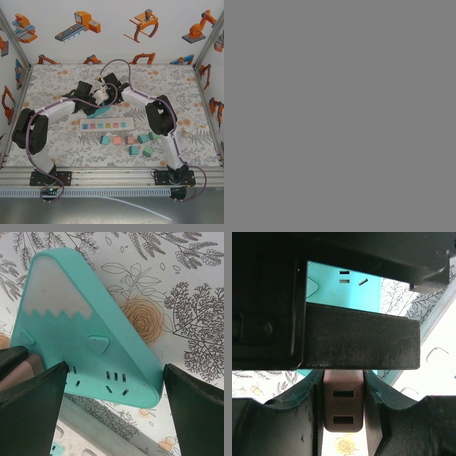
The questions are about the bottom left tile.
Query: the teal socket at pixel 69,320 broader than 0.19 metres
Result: no
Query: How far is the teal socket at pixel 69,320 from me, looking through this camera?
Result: 12.5 centimetres
